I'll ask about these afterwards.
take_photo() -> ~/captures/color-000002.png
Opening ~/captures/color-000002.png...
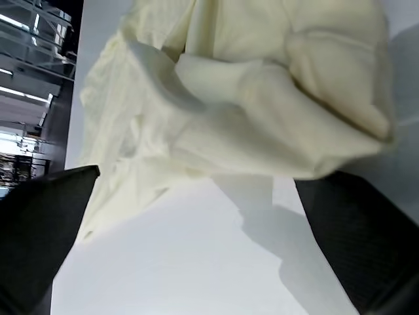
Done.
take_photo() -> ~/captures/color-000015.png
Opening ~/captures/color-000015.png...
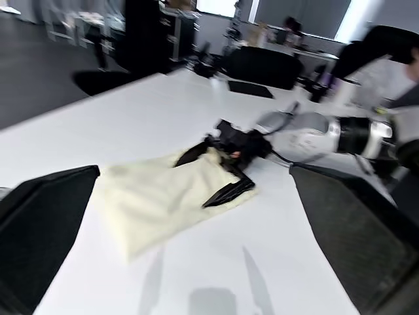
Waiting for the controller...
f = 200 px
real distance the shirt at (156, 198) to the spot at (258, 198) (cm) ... 16.9
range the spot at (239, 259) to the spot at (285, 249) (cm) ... 6.8
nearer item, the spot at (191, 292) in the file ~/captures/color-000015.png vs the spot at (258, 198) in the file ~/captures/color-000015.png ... spot at (191, 292) in the file ~/captures/color-000015.png
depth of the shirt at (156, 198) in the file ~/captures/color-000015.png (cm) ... 30.5
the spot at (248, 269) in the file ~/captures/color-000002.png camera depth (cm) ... 10.9
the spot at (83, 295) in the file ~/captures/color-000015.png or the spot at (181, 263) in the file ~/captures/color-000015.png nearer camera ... spot at (83, 295) in the file ~/captures/color-000015.png
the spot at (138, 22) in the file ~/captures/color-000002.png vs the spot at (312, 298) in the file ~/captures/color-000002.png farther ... spot at (138, 22) in the file ~/captures/color-000002.png
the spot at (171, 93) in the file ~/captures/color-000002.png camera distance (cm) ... 11.5
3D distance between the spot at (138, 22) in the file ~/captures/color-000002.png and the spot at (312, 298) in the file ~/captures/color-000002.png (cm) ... 30.5
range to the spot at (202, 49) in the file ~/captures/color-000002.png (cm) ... 13.1
